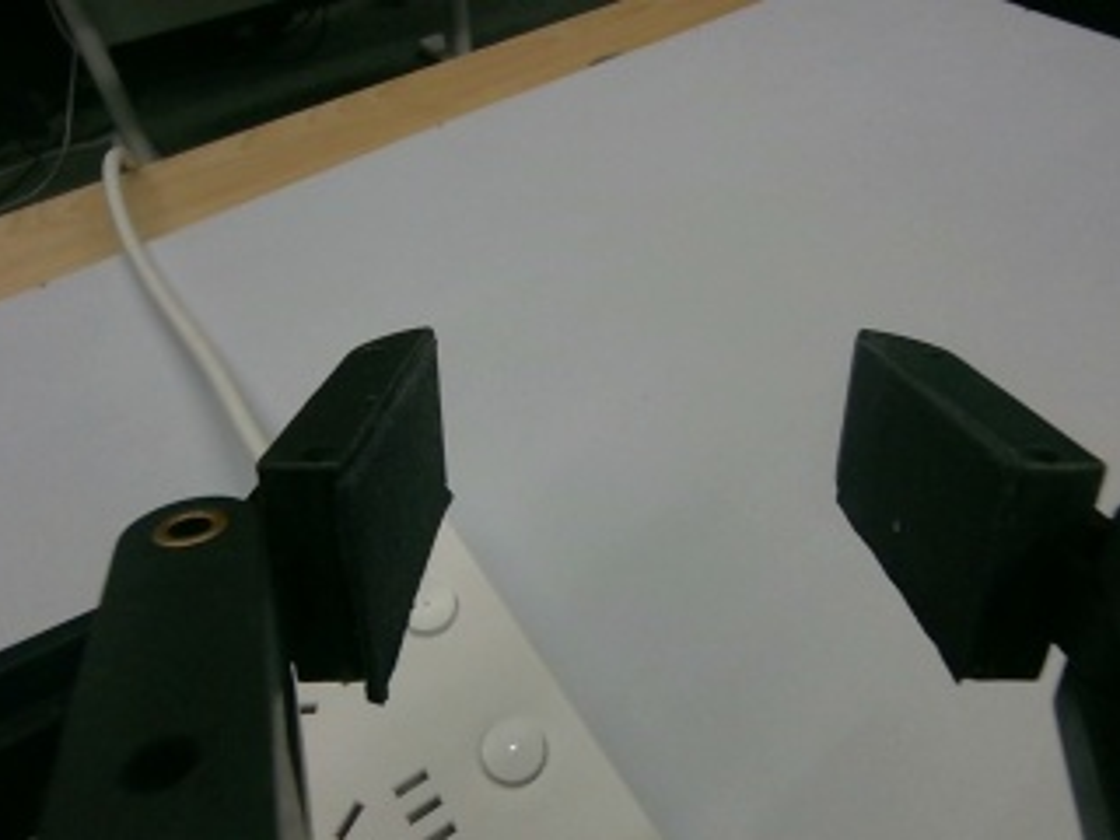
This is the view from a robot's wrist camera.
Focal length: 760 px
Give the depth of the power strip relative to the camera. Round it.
approx. 17 cm

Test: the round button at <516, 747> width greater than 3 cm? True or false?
false

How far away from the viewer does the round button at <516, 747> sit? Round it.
approx. 17 cm

